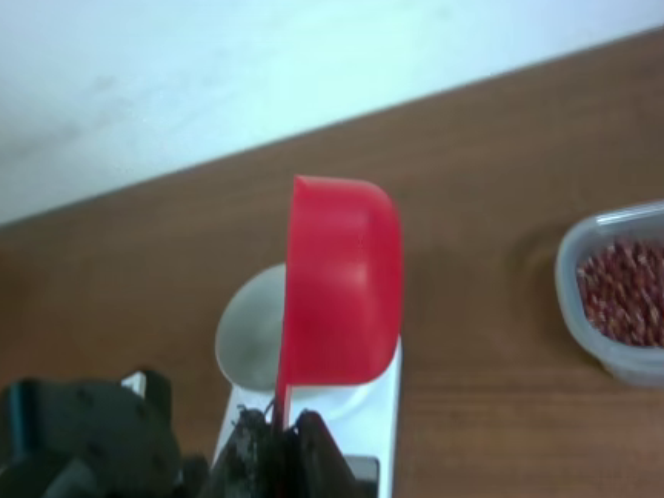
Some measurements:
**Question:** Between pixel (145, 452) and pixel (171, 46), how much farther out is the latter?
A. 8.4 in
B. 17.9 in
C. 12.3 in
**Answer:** B.

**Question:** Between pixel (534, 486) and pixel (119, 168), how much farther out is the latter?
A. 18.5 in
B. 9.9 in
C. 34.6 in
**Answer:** A.

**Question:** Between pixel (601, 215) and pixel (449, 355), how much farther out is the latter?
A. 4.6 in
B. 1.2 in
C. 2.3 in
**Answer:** C.

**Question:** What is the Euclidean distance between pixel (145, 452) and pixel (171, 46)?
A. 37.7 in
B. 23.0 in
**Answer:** B.

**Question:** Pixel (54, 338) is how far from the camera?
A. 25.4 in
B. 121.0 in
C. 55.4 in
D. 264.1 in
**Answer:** A.

